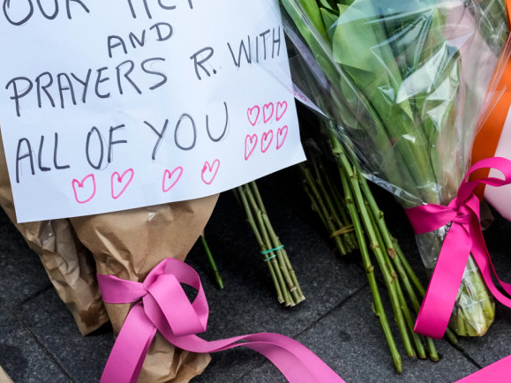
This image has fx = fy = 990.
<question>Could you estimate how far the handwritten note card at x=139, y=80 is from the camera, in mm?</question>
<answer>Approx. 944 mm</answer>
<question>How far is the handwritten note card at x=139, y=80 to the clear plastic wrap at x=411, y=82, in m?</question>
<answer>Approx. 0.263 m</answer>
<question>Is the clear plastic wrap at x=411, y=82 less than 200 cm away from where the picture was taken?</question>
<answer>Yes</answer>
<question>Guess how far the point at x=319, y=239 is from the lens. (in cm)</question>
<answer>Approx. 118.5 cm</answer>
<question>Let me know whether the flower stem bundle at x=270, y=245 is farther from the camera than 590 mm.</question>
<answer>Yes</answer>
